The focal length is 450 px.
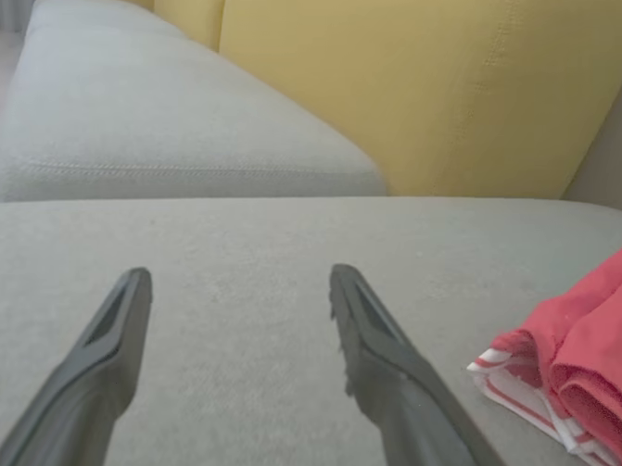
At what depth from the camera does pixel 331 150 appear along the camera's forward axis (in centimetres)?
69.6

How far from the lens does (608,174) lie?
31.68 inches

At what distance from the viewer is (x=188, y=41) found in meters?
1.314

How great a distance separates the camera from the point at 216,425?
184 mm

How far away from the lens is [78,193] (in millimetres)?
484

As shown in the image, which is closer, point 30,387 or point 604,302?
point 30,387

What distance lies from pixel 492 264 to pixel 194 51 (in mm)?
1005

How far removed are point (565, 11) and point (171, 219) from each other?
1.966ft

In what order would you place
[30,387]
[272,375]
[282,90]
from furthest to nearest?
[282,90] → [272,375] → [30,387]

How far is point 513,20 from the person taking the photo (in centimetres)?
62.9

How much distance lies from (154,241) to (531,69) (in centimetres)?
58.5

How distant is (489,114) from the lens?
67.6cm

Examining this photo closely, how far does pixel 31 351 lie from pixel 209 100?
58.4 centimetres

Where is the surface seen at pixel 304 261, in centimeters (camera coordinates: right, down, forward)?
(-0.5, 2.0, 31.6)

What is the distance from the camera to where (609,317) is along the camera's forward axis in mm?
241

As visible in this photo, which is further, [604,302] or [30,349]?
[604,302]

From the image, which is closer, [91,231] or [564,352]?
[564,352]

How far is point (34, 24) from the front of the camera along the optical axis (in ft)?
4.627

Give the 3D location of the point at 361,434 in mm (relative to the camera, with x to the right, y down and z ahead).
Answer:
(22, 88, 200)

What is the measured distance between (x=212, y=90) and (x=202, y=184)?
294 mm

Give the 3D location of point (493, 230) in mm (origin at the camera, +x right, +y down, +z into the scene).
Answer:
(167, -2, 449)

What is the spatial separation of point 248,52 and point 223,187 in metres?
0.836

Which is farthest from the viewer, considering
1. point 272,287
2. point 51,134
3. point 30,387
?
point 51,134
